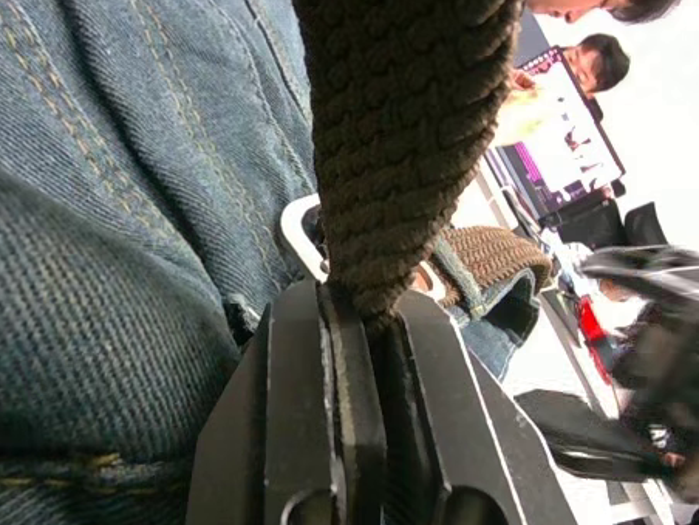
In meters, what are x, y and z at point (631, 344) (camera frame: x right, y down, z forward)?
(0.103, 0.030, 0.226)

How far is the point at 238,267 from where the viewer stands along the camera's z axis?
0.119m

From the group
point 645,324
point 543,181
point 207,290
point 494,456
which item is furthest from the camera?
point 543,181

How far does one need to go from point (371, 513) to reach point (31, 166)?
71mm

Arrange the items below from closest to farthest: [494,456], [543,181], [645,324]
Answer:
[494,456]
[645,324]
[543,181]

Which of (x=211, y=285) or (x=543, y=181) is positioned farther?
(x=543, y=181)

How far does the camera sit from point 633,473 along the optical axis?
22.2cm

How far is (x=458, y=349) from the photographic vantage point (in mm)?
73

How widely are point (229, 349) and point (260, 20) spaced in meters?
0.164

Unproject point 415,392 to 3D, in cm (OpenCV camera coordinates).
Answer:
(0.7, 1.4, 6.7)

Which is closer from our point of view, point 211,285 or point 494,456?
point 494,456

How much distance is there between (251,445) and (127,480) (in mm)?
19

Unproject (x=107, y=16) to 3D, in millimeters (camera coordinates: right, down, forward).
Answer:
(-50, -51, 123)

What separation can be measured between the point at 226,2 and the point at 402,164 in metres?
0.158

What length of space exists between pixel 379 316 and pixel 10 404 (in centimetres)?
4.4

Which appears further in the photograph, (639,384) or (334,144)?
(639,384)

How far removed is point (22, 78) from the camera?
0.098 m

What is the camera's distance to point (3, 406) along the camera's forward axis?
60 millimetres

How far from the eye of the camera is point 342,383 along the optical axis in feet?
0.221

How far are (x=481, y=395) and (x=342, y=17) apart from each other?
0.043 m

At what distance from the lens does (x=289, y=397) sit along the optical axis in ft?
0.210

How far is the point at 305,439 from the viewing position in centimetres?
6.0

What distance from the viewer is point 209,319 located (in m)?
0.090
